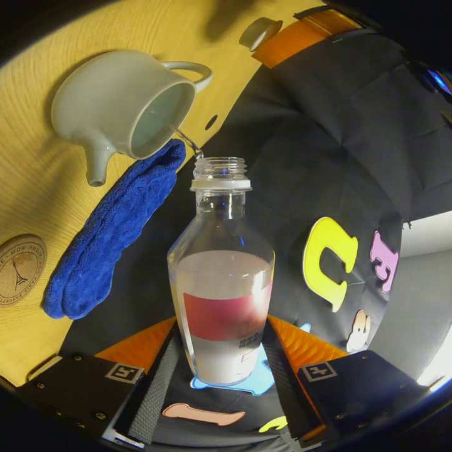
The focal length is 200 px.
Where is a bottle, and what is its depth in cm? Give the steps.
Position in the image: (220, 258)
Endpoints: (169, 276), (273, 265)
Span in the image = sqrt((273 - 169)^2 + (276 - 265)^2) = 105 px
True span ≈ 5.1 cm
Distance = focal length * true span / span in the image = 200 * 5.1 / 105 = 9.7 cm
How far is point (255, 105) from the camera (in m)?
0.52
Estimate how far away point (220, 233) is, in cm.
9.5
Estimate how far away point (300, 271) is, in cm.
65.8
